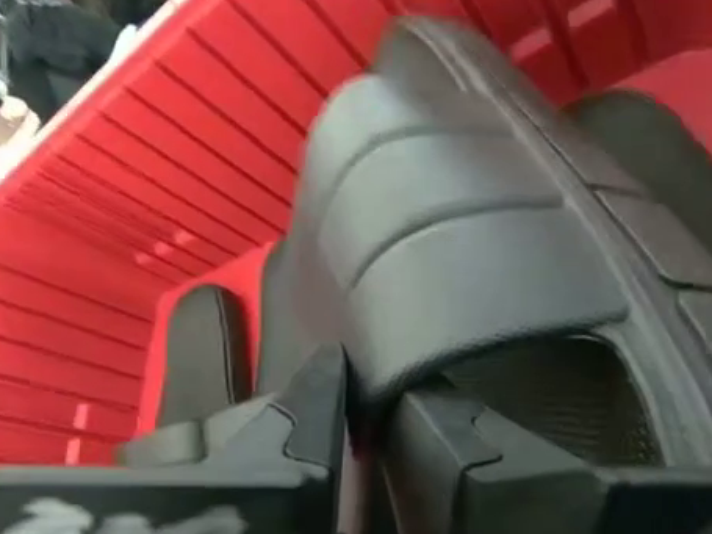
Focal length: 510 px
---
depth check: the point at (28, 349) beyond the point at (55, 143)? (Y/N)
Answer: Y.
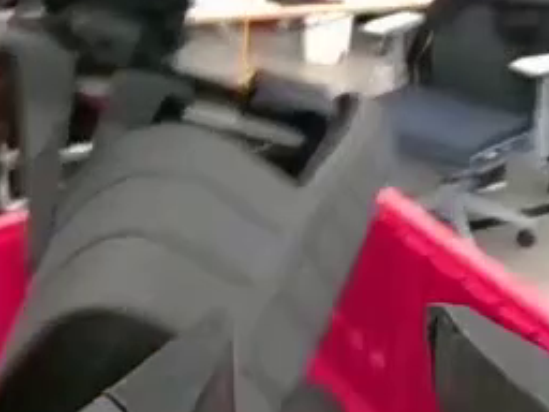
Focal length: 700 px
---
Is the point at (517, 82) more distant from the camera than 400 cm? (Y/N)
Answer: N.
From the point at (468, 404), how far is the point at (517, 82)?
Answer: ~243.6 cm.
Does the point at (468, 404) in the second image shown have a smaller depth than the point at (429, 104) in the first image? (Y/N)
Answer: Y.
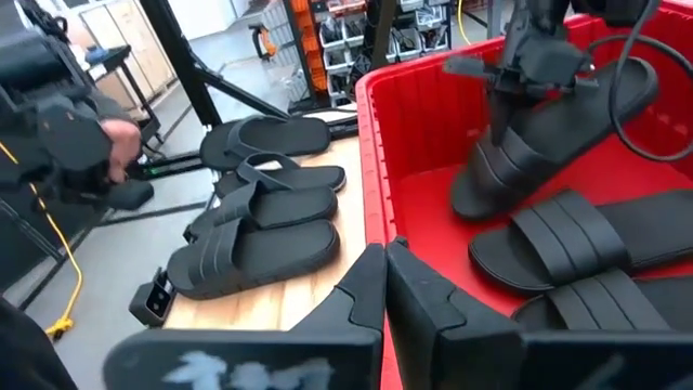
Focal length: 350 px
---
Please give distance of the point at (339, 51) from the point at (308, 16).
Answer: ~33.6 cm.
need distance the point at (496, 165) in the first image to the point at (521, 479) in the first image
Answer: ~7.9 cm.
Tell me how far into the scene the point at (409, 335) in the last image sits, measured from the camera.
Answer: ~7.3 cm.
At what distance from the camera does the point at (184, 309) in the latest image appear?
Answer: ~52.5 cm.
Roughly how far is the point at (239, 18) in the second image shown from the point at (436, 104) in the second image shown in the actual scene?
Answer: ~75.6 cm.
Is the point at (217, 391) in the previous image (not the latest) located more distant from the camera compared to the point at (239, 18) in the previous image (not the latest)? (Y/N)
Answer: N.
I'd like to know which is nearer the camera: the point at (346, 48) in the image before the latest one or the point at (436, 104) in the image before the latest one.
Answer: The point at (436, 104) in the image before the latest one.
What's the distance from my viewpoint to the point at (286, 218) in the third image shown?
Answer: ~59.4 cm.
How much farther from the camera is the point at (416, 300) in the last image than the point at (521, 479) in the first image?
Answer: 2.1 cm.
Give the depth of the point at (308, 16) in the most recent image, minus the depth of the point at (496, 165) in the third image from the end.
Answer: 220.1 cm.
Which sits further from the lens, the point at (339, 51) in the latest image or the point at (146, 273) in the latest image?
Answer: The point at (339, 51) in the latest image.
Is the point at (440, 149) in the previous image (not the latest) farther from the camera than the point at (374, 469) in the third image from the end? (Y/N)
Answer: Y.
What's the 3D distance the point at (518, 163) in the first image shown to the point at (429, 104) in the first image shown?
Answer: ~3.2 cm.
